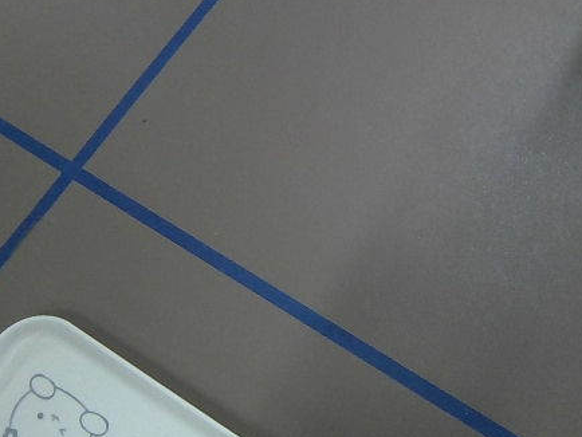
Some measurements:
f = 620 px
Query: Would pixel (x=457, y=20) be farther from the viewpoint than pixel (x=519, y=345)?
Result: Yes.
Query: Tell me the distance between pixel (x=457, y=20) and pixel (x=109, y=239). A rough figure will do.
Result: 295 millimetres.
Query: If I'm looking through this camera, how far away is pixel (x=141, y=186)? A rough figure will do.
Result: 437 millimetres.
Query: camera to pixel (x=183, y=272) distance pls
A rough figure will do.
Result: 413 millimetres.
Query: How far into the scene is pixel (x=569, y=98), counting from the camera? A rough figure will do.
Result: 424 millimetres.
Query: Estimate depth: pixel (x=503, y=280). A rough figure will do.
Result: 388 millimetres.
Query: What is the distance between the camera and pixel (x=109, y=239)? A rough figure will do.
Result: 427 millimetres.
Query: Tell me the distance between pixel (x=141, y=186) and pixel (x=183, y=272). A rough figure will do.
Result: 70 millimetres.
